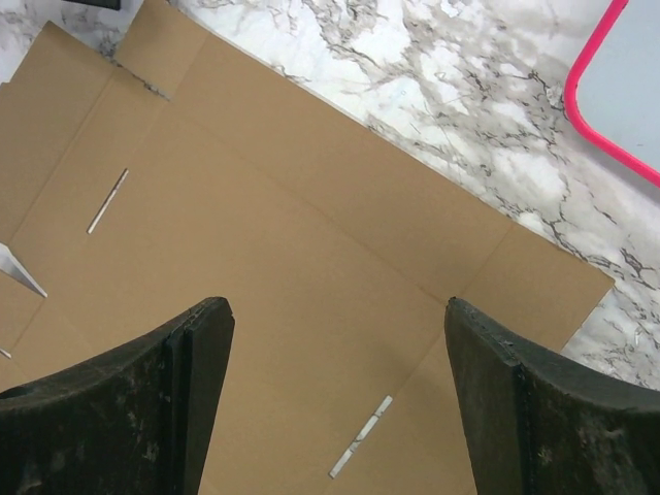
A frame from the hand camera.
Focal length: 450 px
From the camera's point of view, which is nearer: point (419, 286) or point (227, 256)? Tell me briefly.
Answer: That would be point (419, 286).
Which of the two, point (619, 74) or point (273, 276), is further from the camera? Tell me briefly.
Answer: Point (273, 276) is more distant.
I'm checking: point (269, 100) further than 0.2 m from the camera? True or false?
Answer: true
What distance separates point (100, 223) from the camera? Tell me briefly.
Answer: Close to 0.352 m.
How far off is point (227, 256) from point (219, 63)? Tell me briefly.
Answer: Somewhere around 0.143 m.
